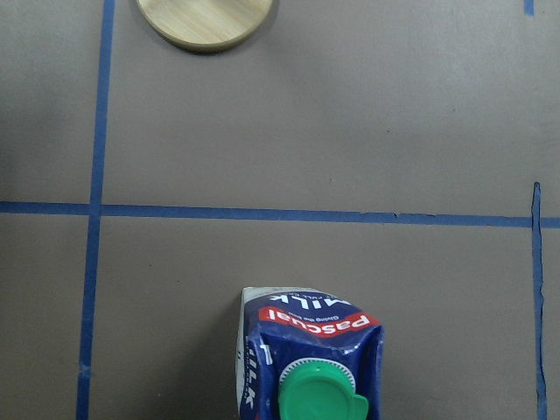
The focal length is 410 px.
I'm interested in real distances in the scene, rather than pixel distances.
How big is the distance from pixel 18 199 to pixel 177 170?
0.135 meters

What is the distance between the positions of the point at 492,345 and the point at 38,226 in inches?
16.22

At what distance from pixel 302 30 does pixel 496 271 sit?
28.6 centimetres

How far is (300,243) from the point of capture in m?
0.361

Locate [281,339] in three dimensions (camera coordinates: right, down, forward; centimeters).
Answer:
(0.0, 5.4, 17.2)

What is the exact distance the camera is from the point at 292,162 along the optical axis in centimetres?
36.7

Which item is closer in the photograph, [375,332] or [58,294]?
[375,332]

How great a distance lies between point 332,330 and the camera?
188 millimetres

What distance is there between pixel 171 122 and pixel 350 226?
18.5cm

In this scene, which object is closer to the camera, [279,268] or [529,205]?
[279,268]

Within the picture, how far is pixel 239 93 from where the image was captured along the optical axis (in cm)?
36.9

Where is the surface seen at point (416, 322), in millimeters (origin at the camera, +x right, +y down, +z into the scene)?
(121, 98, 363)

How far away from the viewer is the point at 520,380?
0.365 m

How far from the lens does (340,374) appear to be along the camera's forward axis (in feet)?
0.535

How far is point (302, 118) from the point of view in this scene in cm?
37.2

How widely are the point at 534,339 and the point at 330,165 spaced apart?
0.801 ft

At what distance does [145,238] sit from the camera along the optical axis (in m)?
0.351

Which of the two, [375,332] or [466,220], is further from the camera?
[466,220]

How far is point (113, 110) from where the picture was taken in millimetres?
359

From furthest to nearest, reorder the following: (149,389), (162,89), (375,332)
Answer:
(162,89) > (149,389) > (375,332)

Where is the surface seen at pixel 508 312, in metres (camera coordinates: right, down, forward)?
(0.208, 0.092, 0.370)

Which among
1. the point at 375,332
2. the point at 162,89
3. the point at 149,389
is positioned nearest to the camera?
the point at 375,332

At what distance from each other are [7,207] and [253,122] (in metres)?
0.223
